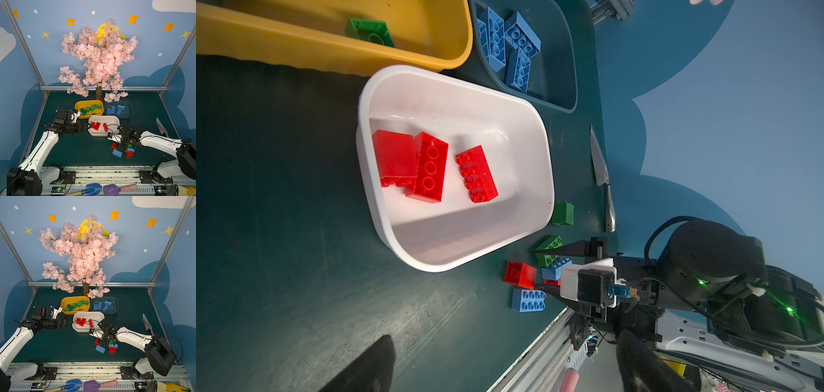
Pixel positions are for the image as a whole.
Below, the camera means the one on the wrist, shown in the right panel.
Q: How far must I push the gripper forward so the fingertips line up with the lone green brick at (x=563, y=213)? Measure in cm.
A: Something like 32 cm.
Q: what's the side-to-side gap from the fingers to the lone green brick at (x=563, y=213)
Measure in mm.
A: It comes to 118 mm to the right.
